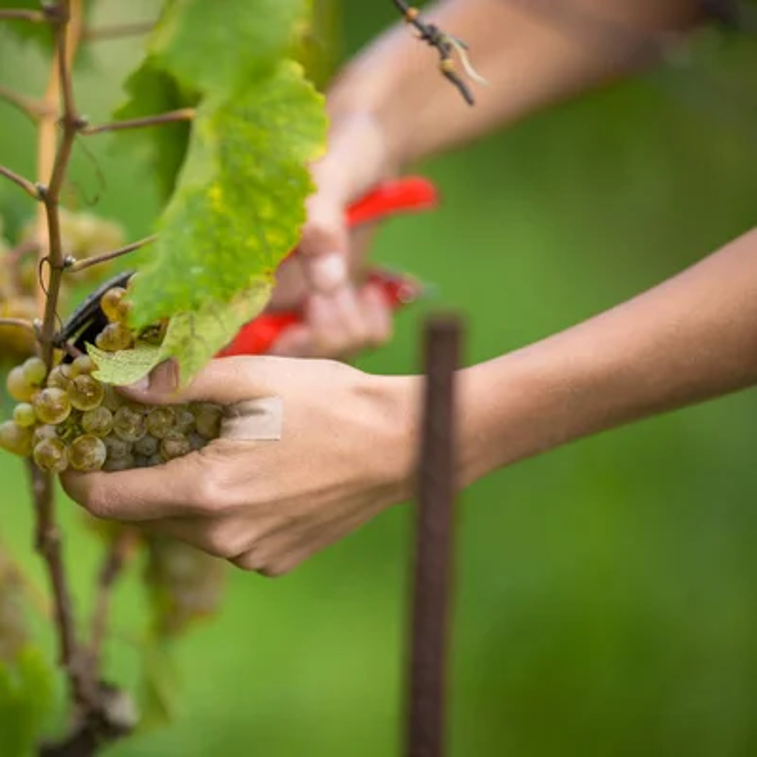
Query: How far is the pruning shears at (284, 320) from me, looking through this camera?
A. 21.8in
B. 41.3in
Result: B. 41.3in
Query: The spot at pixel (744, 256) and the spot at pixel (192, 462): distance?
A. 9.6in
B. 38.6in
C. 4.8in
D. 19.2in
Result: A. 9.6in
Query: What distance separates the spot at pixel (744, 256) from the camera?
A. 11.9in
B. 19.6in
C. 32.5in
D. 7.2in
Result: C. 32.5in
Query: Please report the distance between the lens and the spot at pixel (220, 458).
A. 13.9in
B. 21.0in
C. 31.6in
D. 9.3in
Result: C. 31.6in
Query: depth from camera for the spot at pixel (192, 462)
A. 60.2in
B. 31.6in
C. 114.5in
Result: B. 31.6in
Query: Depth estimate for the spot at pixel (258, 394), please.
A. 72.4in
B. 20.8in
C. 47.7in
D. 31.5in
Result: D. 31.5in
